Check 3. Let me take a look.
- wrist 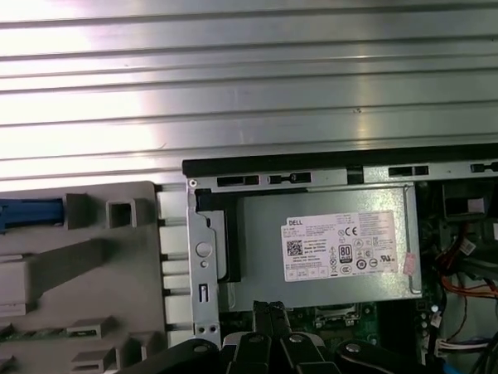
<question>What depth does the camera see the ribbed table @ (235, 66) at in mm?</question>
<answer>The depth is 381mm.</answer>
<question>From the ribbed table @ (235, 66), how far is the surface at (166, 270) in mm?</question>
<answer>Estimated: 248mm.</answer>
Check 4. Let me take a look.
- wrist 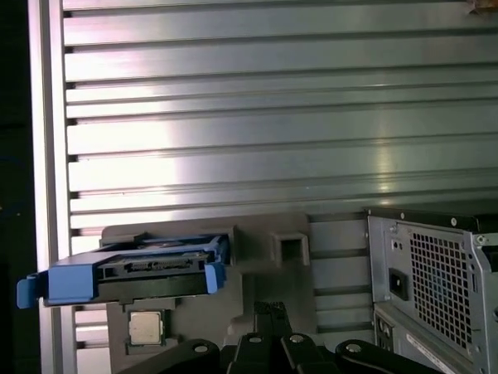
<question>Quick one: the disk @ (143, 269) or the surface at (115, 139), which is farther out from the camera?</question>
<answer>It would be the surface at (115, 139).</answer>
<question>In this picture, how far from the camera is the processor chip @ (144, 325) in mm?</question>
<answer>326mm.</answer>
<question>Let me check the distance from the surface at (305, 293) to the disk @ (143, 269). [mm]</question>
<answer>That's roughly 202mm.</answer>
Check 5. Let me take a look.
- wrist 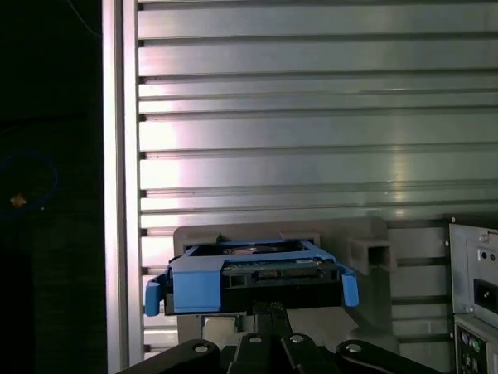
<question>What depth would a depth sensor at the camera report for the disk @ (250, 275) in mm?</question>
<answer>Looks like 184mm.</answer>
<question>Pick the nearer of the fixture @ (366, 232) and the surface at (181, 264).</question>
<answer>Pretty sure it's the surface at (181, 264).</answer>
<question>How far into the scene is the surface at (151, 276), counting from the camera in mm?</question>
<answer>Around 335mm.</answer>
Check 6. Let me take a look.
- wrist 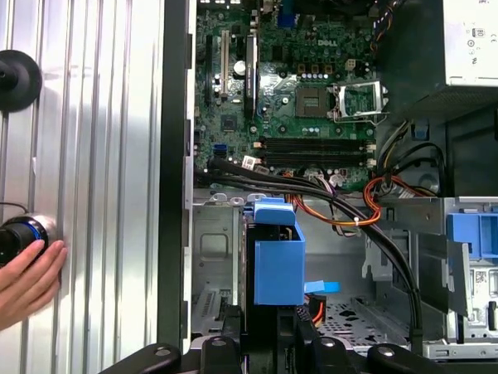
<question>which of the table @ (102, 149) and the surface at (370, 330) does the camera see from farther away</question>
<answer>the table @ (102, 149)</answer>
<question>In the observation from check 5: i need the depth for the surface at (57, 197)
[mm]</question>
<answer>The surface at (57, 197) sits about 1120mm away.</answer>
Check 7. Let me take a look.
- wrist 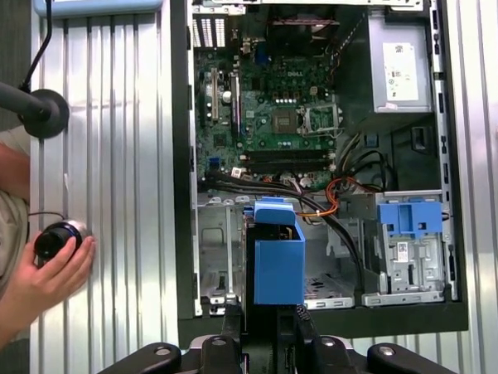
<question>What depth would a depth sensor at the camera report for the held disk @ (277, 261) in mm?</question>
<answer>It's roughly 124mm from the lens.</answer>
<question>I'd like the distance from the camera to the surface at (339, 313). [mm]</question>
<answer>It's about 397mm away.</answer>
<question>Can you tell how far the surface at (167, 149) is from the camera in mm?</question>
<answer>Estimated at 564mm.</answer>
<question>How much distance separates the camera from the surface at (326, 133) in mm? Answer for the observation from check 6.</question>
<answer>Its depth is about 439mm.</answer>
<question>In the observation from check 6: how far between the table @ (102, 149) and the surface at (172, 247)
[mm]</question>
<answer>I'd say 246mm.</answer>
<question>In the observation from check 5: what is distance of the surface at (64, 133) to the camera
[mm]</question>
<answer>It's 1129mm away.</answer>
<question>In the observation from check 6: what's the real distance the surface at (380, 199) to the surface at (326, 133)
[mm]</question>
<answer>Around 110mm.</answer>
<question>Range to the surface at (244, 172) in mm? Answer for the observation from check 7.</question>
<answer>547mm or so.</answer>
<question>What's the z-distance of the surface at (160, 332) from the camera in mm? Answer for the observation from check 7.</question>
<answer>Its depth is about 548mm.</answer>
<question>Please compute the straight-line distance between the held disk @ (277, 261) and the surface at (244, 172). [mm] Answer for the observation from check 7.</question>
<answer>Approximately 426mm.</answer>
